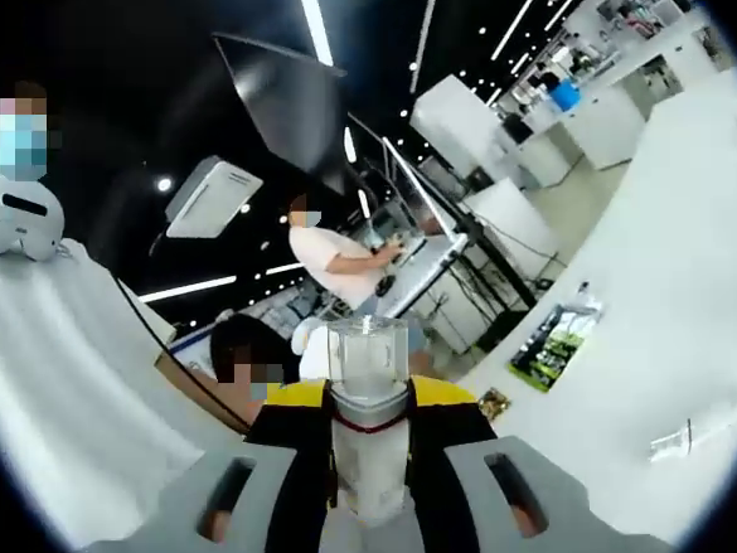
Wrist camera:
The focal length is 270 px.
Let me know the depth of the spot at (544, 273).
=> ~1718 millimeters
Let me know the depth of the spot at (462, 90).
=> ~3632 millimeters
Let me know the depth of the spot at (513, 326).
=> ~1477 millimeters
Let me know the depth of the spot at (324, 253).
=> ~1451 millimeters
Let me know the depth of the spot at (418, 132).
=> ~4878 millimeters
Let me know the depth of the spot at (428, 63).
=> ~3227 millimeters
